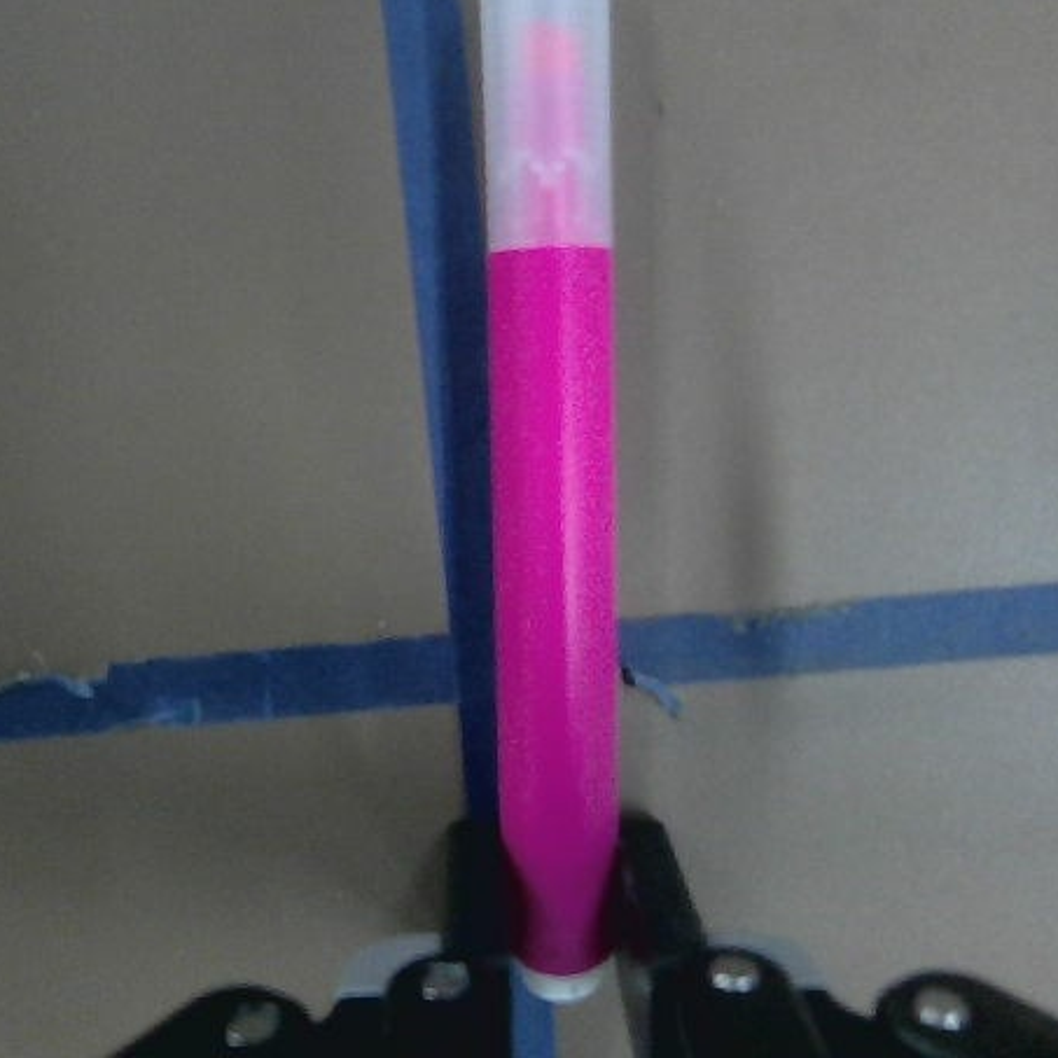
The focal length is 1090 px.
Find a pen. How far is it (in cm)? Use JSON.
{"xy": [547, 71], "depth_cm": 12.5}
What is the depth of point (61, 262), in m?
0.142
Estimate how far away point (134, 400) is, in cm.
14.5
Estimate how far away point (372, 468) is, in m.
0.146
